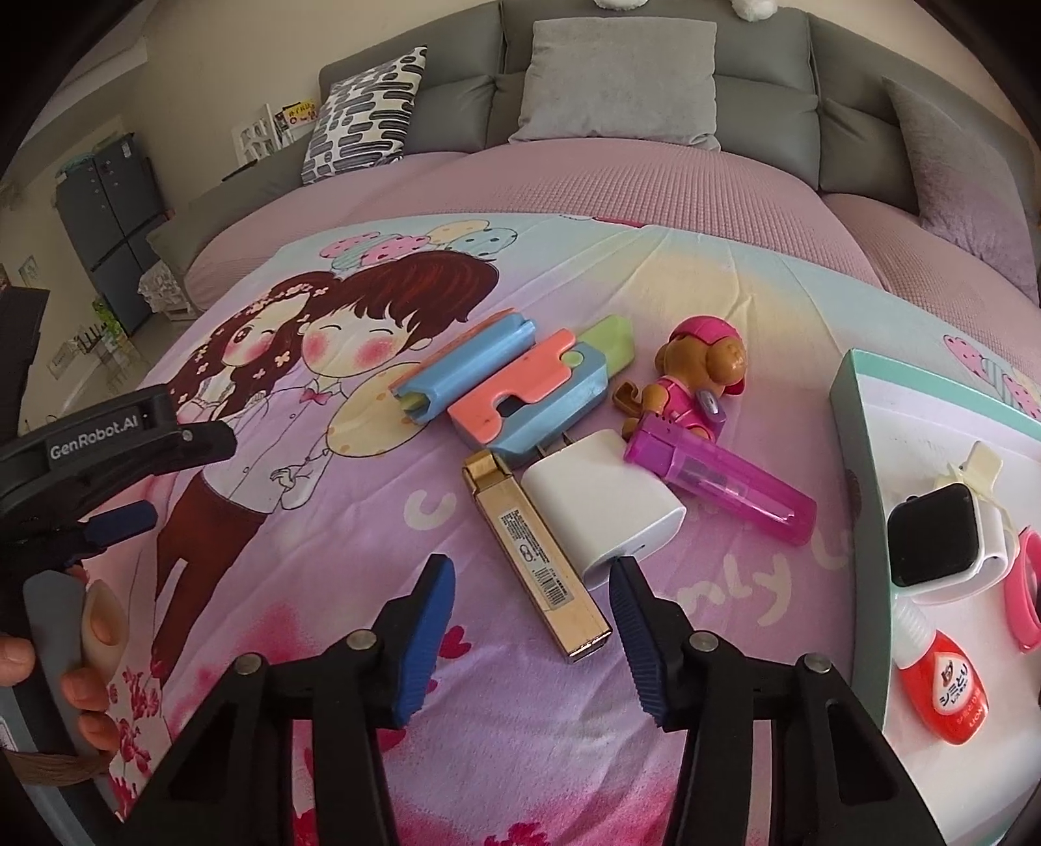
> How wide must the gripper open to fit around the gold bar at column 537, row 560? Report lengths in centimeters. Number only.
1.5
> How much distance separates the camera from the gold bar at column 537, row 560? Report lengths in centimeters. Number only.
12.2
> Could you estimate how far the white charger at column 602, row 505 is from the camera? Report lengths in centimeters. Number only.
12.5
